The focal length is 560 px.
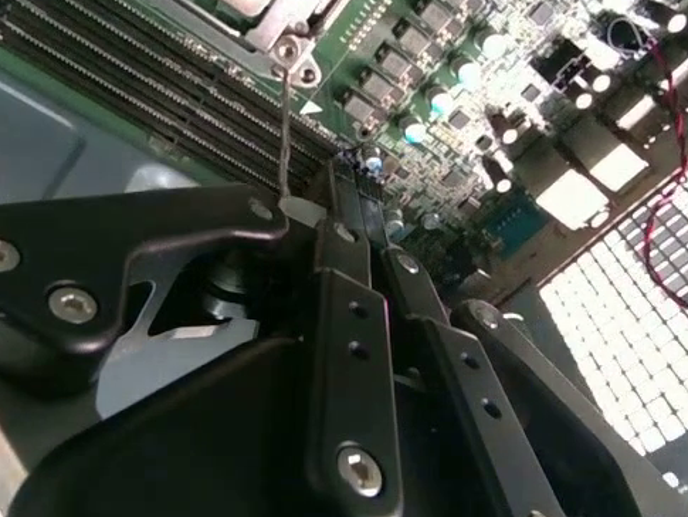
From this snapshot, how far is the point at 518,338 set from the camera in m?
0.119

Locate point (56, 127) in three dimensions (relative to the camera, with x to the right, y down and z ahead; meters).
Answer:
(-0.105, -0.048, 0.194)

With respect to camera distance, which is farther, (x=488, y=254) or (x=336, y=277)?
(x=488, y=254)

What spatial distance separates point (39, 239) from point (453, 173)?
18.4 centimetres

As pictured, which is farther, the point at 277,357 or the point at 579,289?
the point at 579,289

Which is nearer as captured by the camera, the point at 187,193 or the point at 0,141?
the point at 187,193

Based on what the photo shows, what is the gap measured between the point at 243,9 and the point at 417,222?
0.380 ft

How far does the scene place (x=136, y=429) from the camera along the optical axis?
0.064m

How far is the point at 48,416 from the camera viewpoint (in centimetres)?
6.6

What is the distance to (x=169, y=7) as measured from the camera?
0.599ft

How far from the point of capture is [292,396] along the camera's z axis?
7.9 cm

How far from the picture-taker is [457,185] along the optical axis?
0.779ft

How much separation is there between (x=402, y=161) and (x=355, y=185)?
0.272ft

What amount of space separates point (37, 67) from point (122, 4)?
4.1cm

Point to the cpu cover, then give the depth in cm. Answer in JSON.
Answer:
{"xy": [280, 27], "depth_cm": 18.5}

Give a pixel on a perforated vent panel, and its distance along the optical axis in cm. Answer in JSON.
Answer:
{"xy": [673, 341], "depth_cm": 17.6}

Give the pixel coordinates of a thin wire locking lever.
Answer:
(284, 129)

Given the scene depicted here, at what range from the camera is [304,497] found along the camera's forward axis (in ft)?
0.203

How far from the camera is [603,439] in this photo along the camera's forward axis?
9.6 cm

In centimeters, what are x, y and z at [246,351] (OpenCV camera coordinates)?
(-1.5, 1.4, 8.4)
